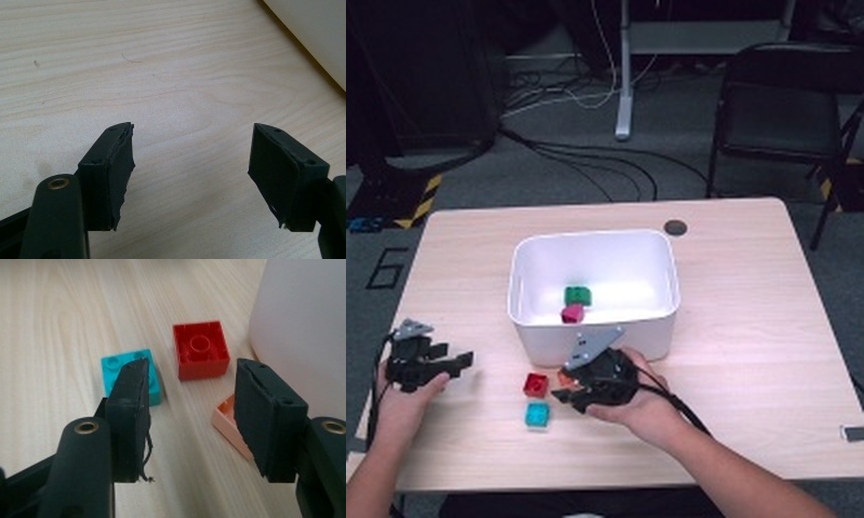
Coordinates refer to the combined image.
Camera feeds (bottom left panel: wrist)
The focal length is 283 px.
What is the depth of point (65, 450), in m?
0.061
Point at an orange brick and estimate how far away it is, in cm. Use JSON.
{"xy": [227, 421], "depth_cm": 14.9}
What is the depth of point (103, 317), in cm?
21.7
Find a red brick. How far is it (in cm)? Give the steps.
Pixel: (201, 351)
Endpoints: (199, 322), (205, 378)
Size in the image = √((205 - 199)² + (378 - 322)²) = 56 px
Actual size ≈ 3.6 cm
Distance from the camera = focal length × actual size / size in the image = 283 × 3.6 / 56 = 18.2 cm
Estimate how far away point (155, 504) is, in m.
0.149
